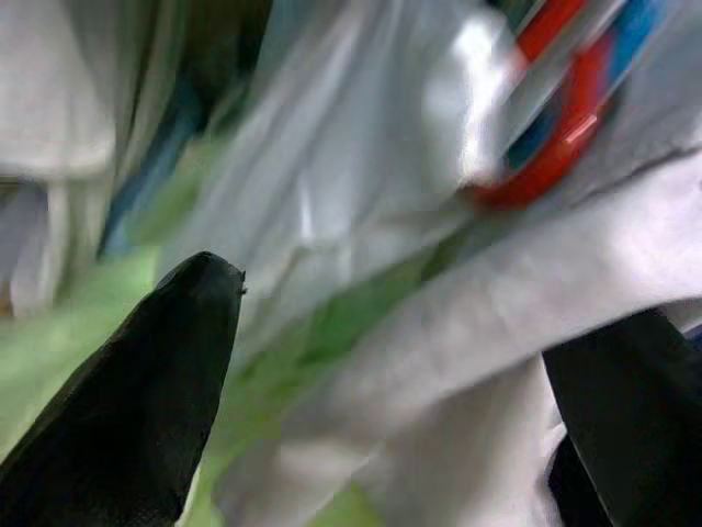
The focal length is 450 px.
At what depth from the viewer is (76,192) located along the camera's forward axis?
283 mm

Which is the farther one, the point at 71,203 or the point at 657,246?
the point at 71,203

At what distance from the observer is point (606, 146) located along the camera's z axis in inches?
2.87

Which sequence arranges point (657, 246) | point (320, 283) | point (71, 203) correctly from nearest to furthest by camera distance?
point (657, 246) < point (320, 283) < point (71, 203)

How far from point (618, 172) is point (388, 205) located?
4.6 cm

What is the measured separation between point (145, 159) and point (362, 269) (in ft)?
0.811

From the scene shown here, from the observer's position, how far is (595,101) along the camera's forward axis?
72mm

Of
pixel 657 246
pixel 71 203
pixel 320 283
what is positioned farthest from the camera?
pixel 71 203

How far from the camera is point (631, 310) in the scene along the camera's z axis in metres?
0.064

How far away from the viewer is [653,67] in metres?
0.069

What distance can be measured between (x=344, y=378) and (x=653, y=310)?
0.054 metres

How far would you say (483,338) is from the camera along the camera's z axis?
74 millimetres

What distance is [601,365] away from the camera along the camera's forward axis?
7.1 cm

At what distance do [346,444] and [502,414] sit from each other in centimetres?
3.6

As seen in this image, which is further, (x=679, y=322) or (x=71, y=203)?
(x=71, y=203)

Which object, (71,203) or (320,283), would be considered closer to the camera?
(320,283)

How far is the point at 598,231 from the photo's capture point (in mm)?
63

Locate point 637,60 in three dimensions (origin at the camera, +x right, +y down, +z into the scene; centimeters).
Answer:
(4.6, -3.1, 7.1)

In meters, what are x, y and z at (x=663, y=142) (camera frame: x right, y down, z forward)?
(0.046, -0.017, 0.065)

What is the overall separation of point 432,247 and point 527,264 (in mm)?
27

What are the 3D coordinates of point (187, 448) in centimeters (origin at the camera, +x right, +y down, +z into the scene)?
(-2.7, 3.1, 7.3)

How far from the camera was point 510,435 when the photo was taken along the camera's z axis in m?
0.101
